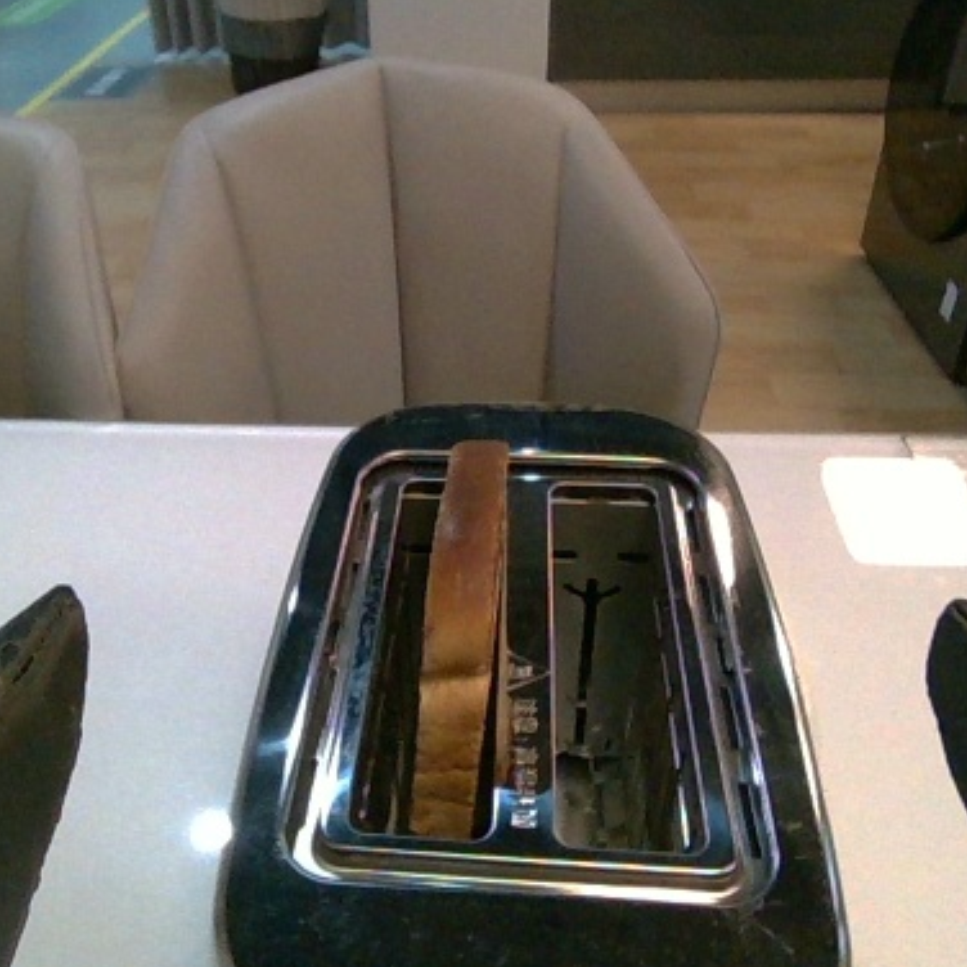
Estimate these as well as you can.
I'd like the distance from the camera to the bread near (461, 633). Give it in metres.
It's roughly 0.27 metres from the lens.
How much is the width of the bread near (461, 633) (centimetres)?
roughly 2 centimetres
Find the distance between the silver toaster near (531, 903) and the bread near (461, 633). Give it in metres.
My estimate is 0.07 metres.
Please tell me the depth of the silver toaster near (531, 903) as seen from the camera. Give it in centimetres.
It's about 24 centimetres away.
